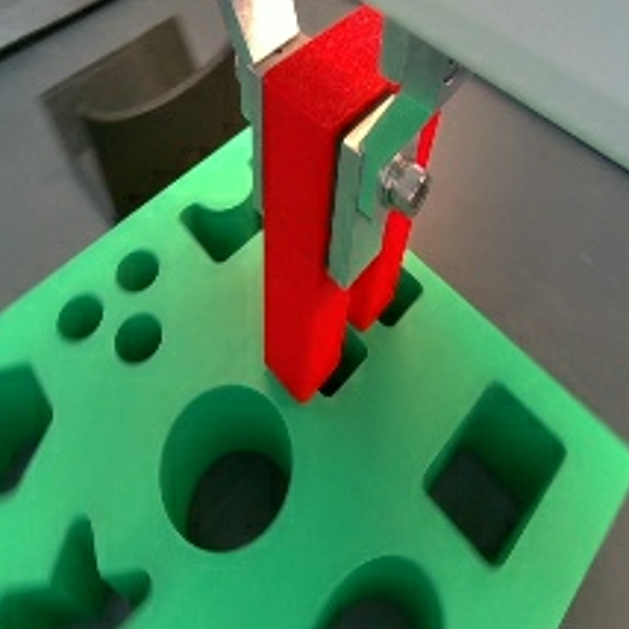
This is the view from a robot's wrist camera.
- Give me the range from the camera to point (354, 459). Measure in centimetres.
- approximately 18.1 centimetres
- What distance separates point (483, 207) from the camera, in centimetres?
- approximately 31.7 centimetres
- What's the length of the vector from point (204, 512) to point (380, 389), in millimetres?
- approximately 96 millimetres
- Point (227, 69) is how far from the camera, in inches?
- approximately 11.7 inches
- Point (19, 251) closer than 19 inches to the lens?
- yes
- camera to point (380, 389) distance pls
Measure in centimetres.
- approximately 19.5 centimetres
